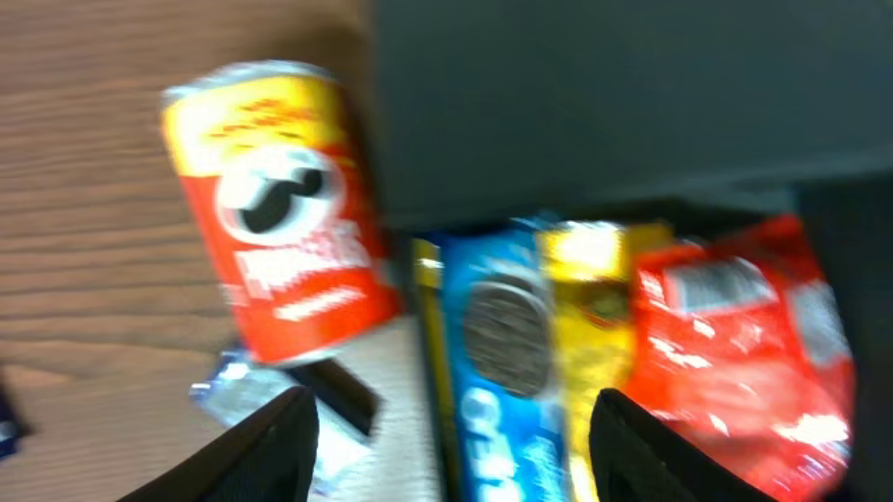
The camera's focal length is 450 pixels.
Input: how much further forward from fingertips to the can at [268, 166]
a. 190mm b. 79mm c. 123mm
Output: b
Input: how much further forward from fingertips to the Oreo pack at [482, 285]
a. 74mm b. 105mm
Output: a
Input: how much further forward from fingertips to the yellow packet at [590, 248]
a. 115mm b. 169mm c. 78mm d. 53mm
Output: a
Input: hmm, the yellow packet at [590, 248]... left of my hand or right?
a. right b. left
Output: a
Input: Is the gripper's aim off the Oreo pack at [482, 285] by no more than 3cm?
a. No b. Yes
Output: b
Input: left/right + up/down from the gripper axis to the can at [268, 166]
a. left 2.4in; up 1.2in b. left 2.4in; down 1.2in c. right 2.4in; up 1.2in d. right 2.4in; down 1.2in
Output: a
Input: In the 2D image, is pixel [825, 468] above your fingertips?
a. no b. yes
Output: a
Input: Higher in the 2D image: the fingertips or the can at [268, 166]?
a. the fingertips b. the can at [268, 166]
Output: b
